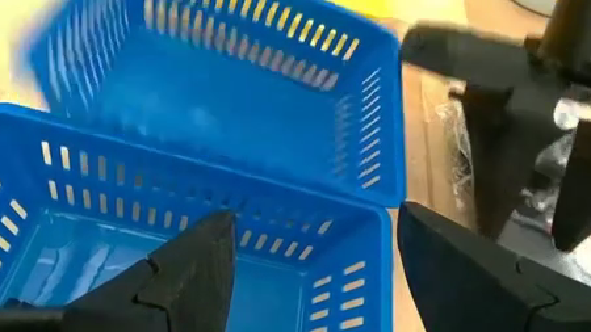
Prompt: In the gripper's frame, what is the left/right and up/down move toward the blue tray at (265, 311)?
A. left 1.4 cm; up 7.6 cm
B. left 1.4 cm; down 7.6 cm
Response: B

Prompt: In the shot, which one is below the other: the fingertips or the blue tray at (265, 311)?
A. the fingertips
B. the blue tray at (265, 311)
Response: B

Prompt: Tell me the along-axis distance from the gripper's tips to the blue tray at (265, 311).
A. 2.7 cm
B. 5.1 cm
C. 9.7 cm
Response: B

